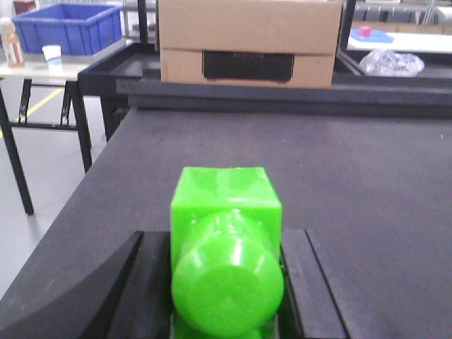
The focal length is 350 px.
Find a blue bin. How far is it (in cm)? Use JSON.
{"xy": [67, 27], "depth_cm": 139.7}
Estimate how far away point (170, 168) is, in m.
0.702
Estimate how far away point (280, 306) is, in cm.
8.7
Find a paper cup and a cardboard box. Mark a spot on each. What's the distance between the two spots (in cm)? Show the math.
Paper cup: at (51, 55), depth ≈ 136.2 cm
Cardboard box: at (248, 39), depth ≈ 89.3 cm
Offset across the image ≈ 73.1 cm
Depth offset = 136.2 − 89.3 = 46.9 cm
Distance = √(offset across the image² + depth offset²) = √(73.1² + 46.9²) = 86.9 cm
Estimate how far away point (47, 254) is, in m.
0.494
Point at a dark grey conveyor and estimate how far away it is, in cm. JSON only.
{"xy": [340, 183], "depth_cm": 66.7}
